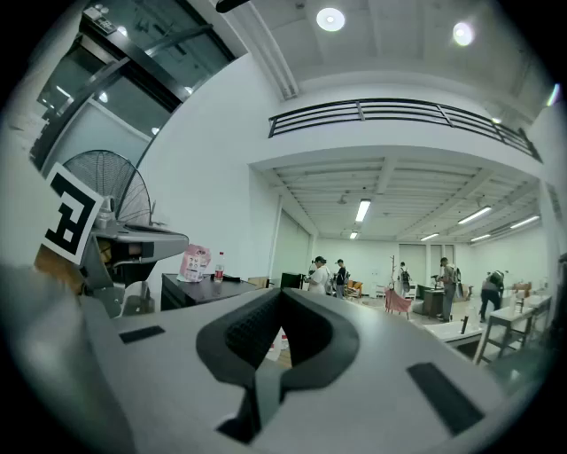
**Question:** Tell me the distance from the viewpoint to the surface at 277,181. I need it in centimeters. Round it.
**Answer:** It's roughly 254 cm from the lens.

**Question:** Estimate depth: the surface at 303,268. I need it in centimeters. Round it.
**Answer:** Close to 551 cm.

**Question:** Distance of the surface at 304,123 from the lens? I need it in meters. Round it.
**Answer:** Roughly 1.90 m.

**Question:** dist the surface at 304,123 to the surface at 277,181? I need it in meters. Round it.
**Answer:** The distance is about 1.14 m.

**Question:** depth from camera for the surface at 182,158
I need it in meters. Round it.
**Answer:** Somewhere near 1.00 m.

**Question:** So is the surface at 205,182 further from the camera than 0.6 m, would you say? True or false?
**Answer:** True.

